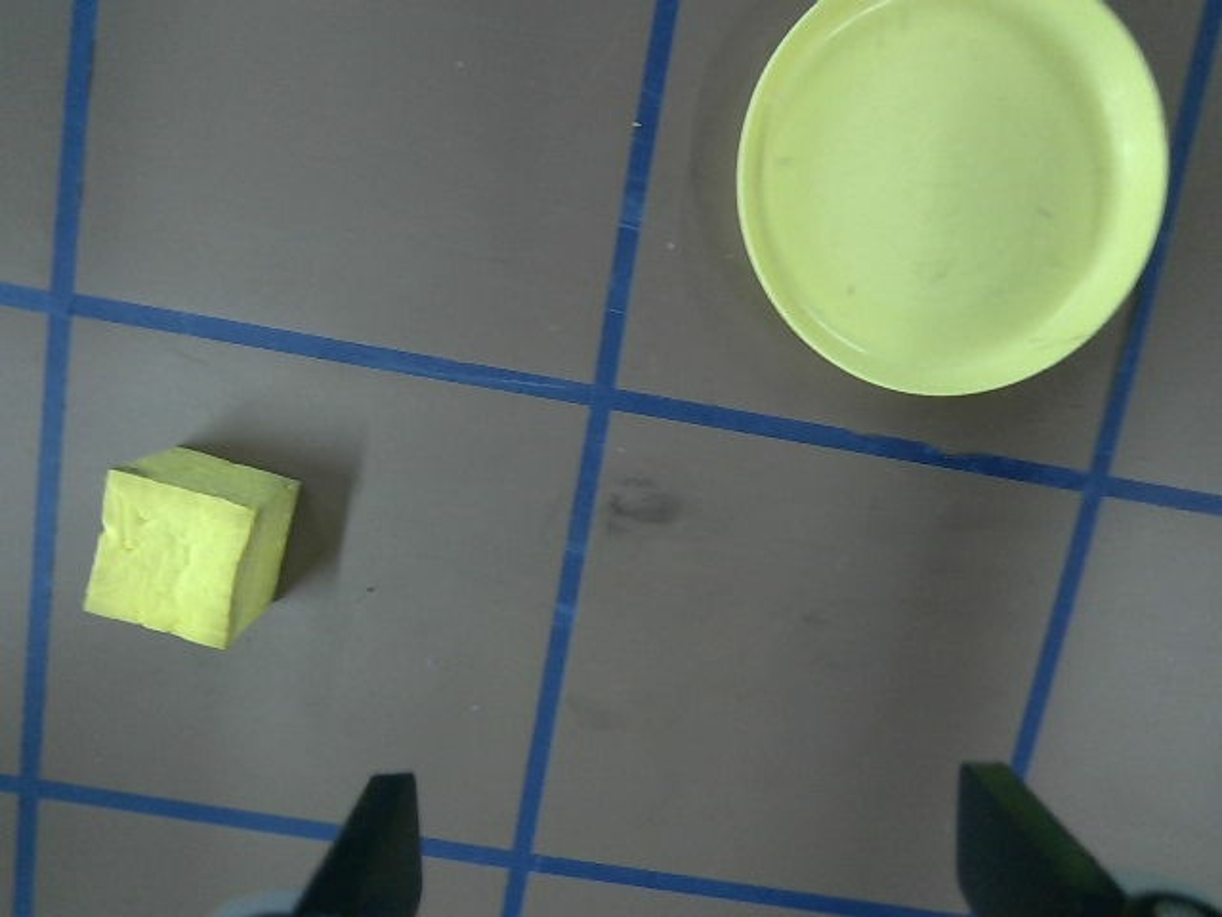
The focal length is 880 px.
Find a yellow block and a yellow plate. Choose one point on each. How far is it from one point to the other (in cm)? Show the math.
Yellow block: pixel (189, 547), depth ≈ 35.4 cm
Yellow plate: pixel (953, 182), depth ≈ 38.8 cm
Difference in the image plane ≈ 35.6 cm
Depth difference = 38.8 − 35.4 = 3.4 cm
Straight-line distance = √(difference in the image plane² + depth difference²) = √(35.6² + 3.4²) = 35.8 cm
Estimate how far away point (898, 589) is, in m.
0.424
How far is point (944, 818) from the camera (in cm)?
44.7
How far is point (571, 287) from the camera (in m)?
0.395
